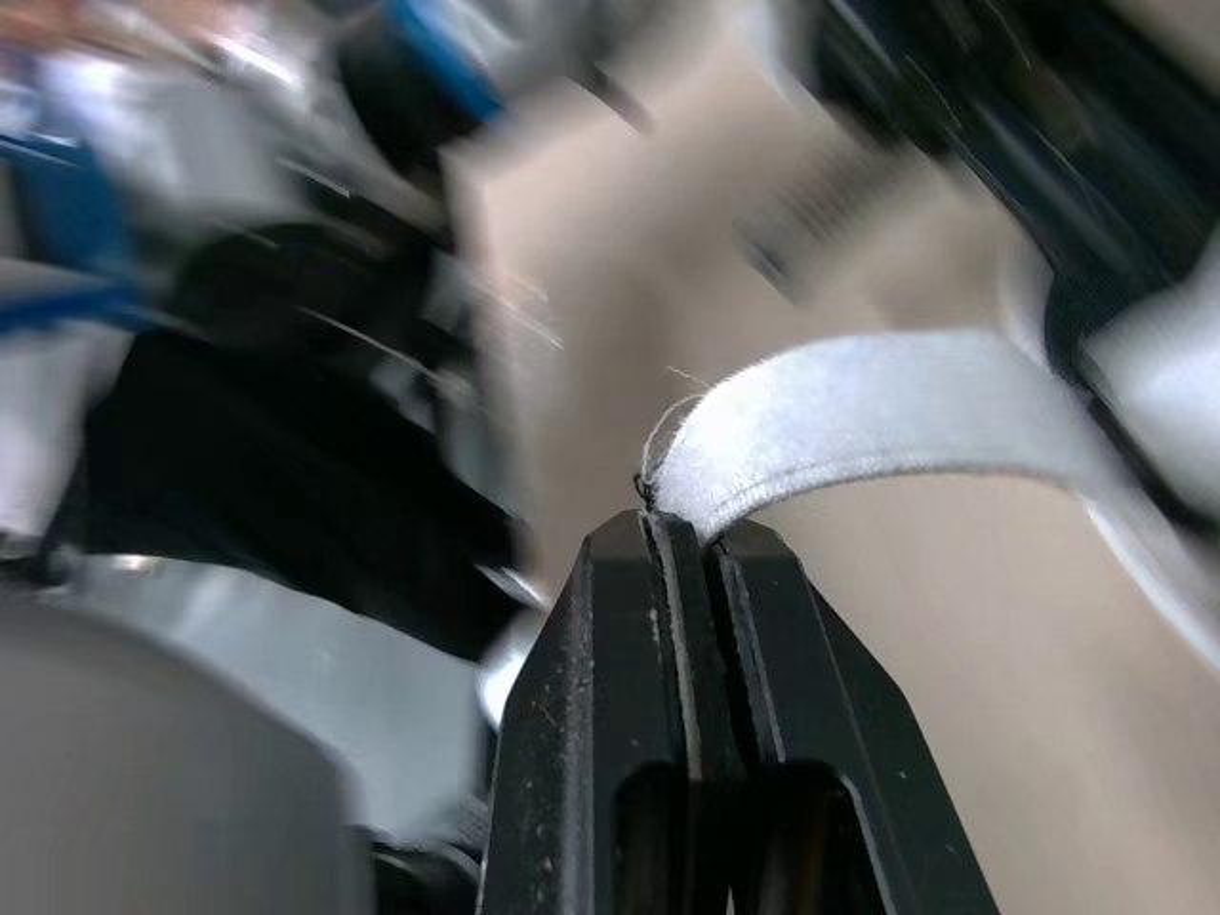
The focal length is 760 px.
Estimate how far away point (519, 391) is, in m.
0.282
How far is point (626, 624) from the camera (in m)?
0.065
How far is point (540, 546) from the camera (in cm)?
23.8
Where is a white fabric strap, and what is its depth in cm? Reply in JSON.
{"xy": [849, 408], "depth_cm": 7.8}
